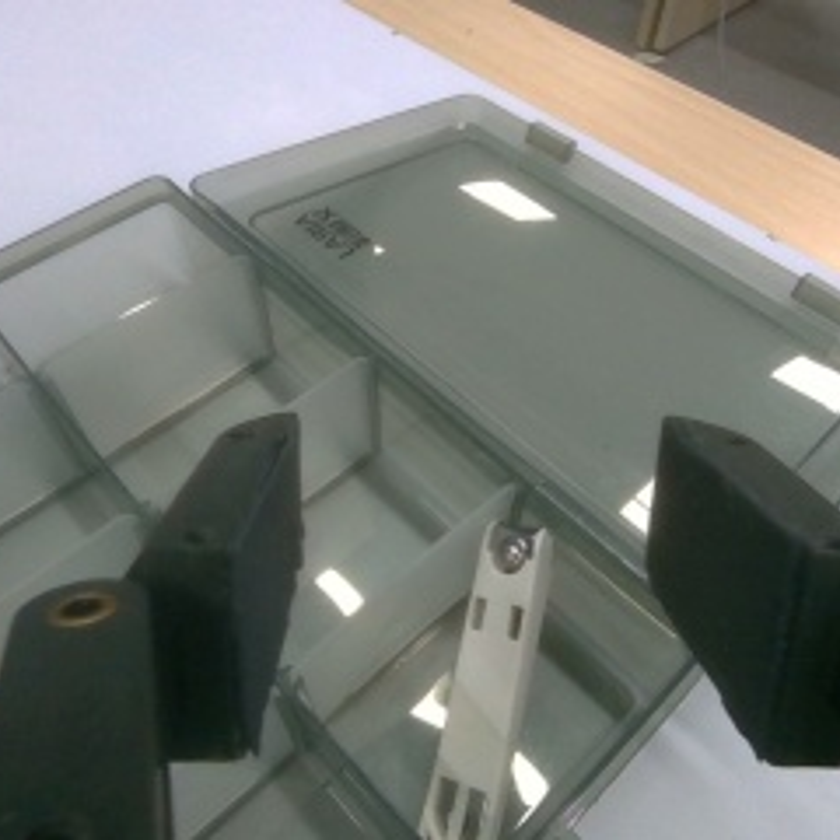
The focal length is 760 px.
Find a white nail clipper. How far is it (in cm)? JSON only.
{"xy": [456, 799], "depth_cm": 14.8}
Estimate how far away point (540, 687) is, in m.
0.176
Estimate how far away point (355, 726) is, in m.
0.170
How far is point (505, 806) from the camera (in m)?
0.150
